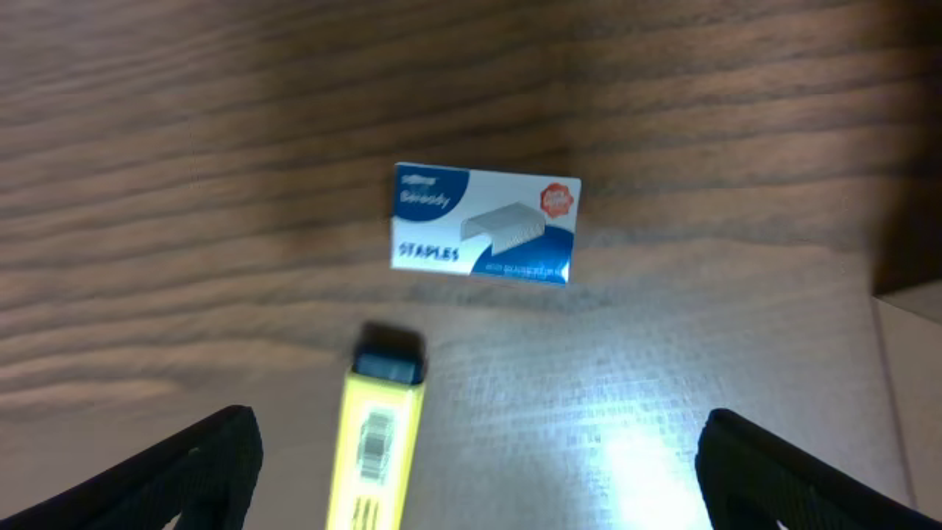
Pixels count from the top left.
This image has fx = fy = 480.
Input: Looking at the image, is the barcode label @ column 377, row 429 situated on the gripper's left or right?
Options: right | left
Output: left
Input: How far ahead, along the approach direction, is the barcode label @ column 377, row 429 from the gripper fingers?
Options: 0.04 m | 0.03 m | 0.02 m | 0.06 m
Output: 0.04 m
